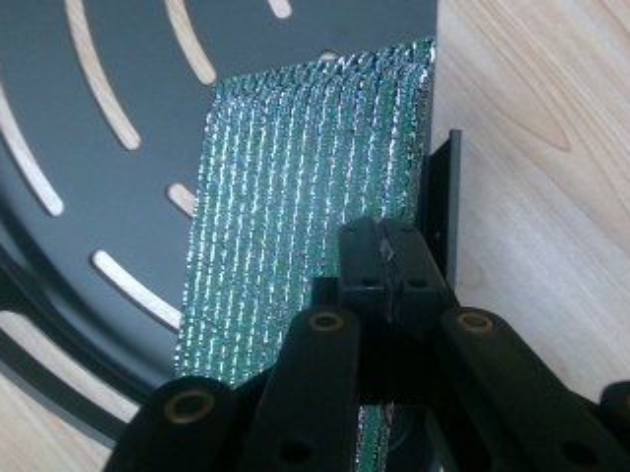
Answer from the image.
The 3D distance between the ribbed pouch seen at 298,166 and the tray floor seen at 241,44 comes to 0.067 m.
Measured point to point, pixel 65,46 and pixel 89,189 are 0.060 m apart.
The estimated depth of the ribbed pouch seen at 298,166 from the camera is 0.144 m.
